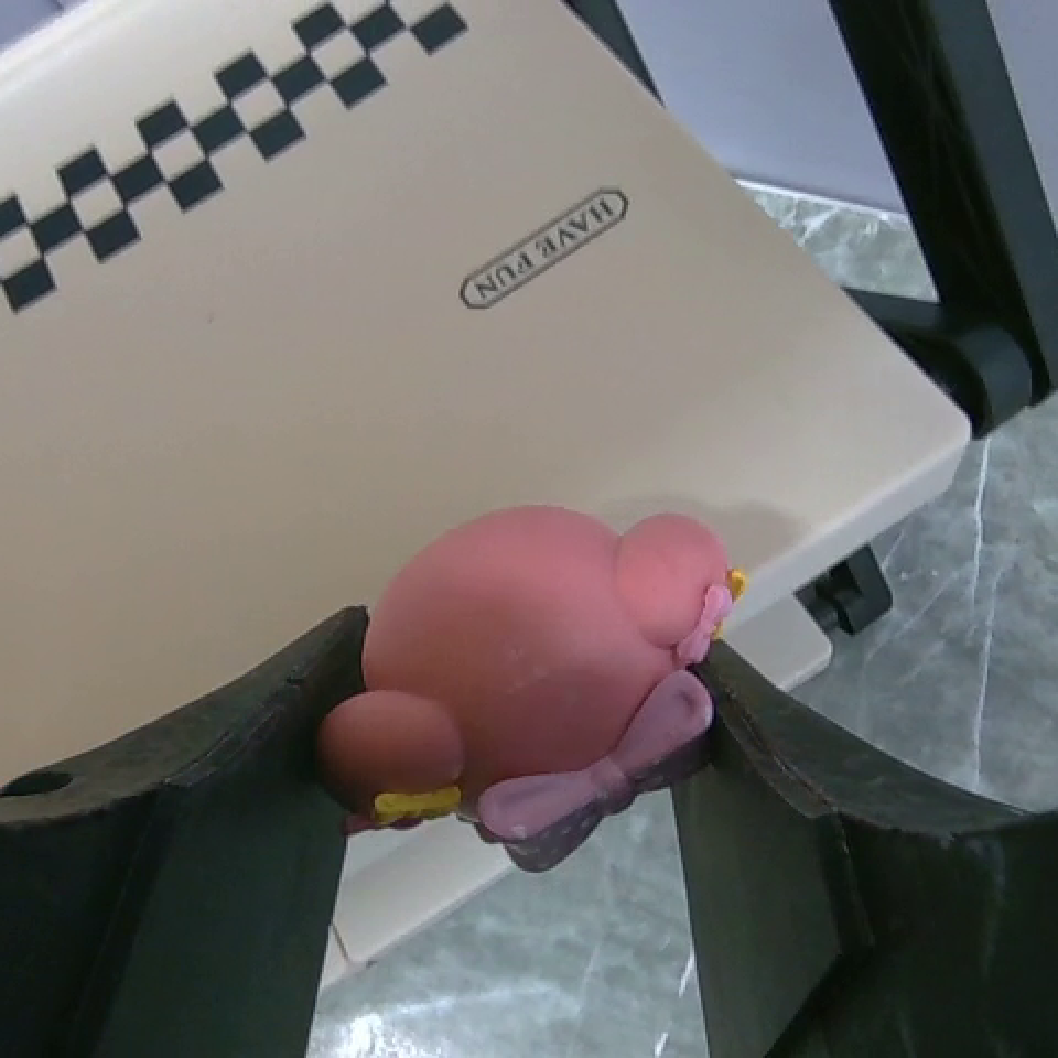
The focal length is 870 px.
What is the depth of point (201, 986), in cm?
7.8
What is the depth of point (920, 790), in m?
0.07
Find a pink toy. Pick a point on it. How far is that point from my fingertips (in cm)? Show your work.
Where the fingertips would meet: pixel (515, 632), depth ≈ 14.9 cm
Pink toy: pixel (532, 699), depth ≈ 10.9 cm
Ahead = object depth - fingertip depth = 10.9 - 14.9 = -4.0 cm
Right of the fingertips ≈ 0.4 cm
Down from the fingertips ≈ 0.4 cm
Distance = √(ahead² + right² + down²) = √((-4.0)² + 0.4² + 0.4²) = 4.0 cm
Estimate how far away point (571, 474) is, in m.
0.17
